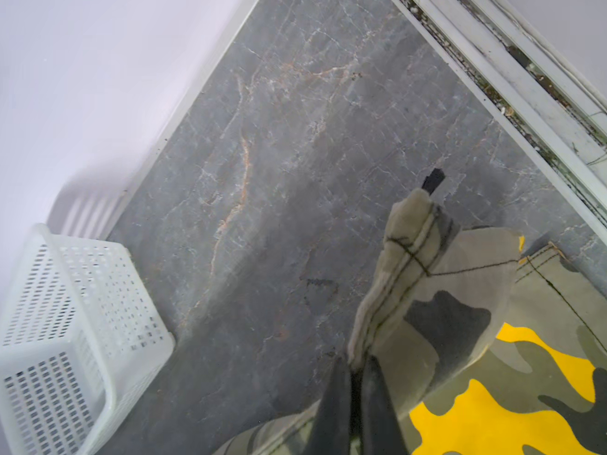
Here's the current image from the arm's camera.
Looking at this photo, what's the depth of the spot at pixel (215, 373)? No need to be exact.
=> 46 cm
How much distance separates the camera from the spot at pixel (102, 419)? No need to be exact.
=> 41 cm
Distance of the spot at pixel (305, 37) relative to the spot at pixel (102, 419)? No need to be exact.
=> 46 cm
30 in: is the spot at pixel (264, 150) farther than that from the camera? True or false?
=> false
